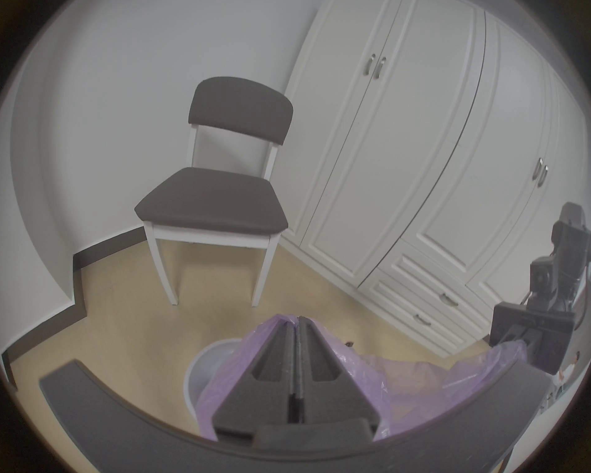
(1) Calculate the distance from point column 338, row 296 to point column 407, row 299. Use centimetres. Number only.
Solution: 36.7
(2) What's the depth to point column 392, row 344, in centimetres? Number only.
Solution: 67.1
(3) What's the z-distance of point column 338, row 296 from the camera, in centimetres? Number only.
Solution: 84.9
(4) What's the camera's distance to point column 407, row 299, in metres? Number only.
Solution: 0.669
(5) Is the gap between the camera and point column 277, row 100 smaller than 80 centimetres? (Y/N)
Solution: Y
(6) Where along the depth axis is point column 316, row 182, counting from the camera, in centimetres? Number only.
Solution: 74.5
